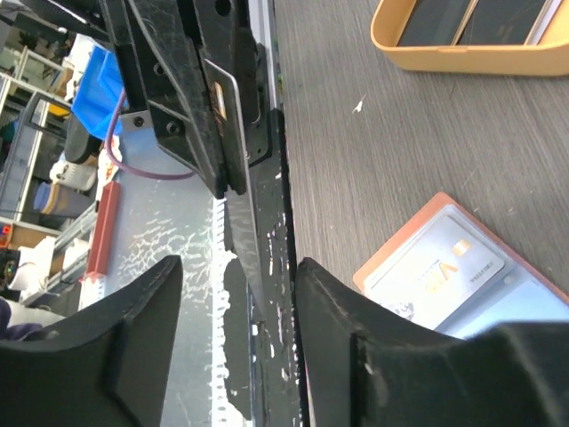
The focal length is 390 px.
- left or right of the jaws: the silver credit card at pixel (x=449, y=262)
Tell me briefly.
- That's right.
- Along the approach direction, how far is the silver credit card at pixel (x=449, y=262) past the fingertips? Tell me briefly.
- Approx. 69 millimetres.
